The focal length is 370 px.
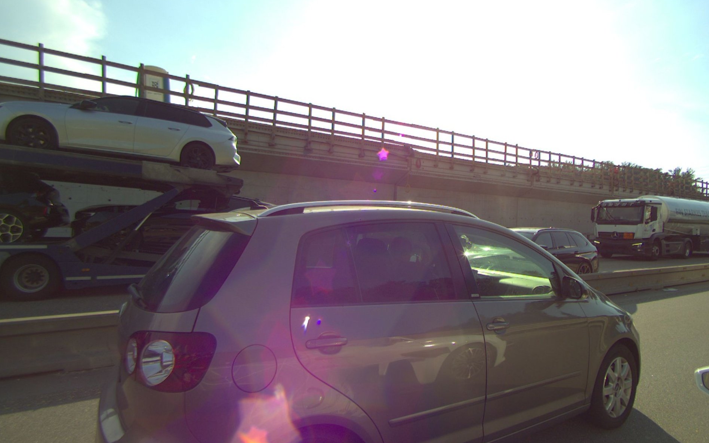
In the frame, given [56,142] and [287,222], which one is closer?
[287,222]

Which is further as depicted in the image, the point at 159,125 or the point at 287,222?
the point at 159,125

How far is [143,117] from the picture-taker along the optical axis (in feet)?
24.5

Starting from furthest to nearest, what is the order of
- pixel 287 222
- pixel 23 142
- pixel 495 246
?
pixel 23 142 > pixel 495 246 > pixel 287 222

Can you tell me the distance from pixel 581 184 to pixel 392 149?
17026 mm

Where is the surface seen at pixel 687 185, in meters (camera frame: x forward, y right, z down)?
(35.89, 32.60, -3.33)

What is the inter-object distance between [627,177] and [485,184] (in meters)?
16.5

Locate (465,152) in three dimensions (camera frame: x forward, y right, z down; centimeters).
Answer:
(2083, 631, -371)

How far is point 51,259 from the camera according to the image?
21.2 feet

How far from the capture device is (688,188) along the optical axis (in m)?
36.3

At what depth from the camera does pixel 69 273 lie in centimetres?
650

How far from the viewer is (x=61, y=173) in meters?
8.45

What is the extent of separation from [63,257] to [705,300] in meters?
12.7

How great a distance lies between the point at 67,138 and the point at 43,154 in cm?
59

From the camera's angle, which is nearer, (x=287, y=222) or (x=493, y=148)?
(x=287, y=222)

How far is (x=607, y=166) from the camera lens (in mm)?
28623

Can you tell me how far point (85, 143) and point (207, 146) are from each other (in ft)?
7.17

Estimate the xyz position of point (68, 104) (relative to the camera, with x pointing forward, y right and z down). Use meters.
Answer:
(6.79, -5.25, -2.05)

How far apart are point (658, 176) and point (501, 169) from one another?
69.1 feet

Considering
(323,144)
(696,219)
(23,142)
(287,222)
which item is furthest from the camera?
(696,219)

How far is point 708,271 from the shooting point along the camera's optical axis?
463 inches

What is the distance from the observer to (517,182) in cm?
2315

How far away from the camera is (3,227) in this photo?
20.7 feet
